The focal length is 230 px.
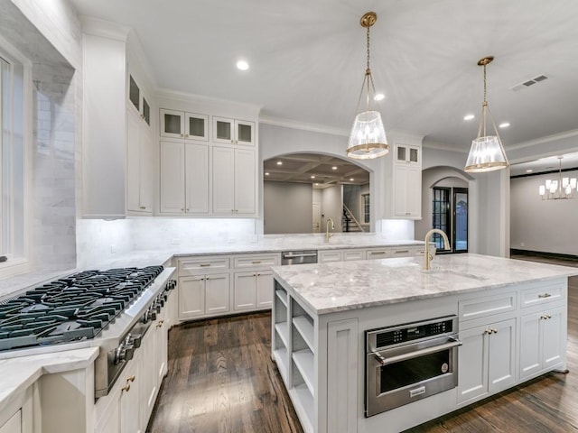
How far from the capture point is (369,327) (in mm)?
1317

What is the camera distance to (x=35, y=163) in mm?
1723

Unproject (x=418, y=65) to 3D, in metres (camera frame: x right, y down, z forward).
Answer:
(1.35, -1.58, 2.45)

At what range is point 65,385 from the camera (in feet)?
2.60

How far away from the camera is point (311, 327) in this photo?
5.04 ft

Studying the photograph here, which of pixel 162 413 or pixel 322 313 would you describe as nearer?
pixel 322 313

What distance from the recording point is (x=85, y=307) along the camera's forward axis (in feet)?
3.64

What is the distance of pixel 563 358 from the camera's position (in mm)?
2000

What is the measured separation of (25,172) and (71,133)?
0.40m

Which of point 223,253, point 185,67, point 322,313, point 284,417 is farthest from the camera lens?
point 223,253

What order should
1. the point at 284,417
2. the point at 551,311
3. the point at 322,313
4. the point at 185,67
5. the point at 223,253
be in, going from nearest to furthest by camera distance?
the point at 322,313
the point at 284,417
the point at 551,311
the point at 185,67
the point at 223,253

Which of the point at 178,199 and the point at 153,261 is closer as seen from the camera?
the point at 153,261

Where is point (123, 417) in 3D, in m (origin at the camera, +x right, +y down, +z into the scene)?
(-0.76, 0.92, 1.07)

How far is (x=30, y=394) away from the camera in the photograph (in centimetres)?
74

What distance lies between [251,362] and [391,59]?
10.7 feet

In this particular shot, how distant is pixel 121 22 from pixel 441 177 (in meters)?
7.25

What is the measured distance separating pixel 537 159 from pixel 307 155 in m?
4.82

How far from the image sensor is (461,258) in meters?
2.62

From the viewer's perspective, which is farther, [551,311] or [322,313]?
[551,311]

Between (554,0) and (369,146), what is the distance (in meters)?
1.61

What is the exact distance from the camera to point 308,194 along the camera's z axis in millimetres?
7906

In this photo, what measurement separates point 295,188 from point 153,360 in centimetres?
662

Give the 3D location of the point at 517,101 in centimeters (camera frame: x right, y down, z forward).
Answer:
(311, -157, 320)
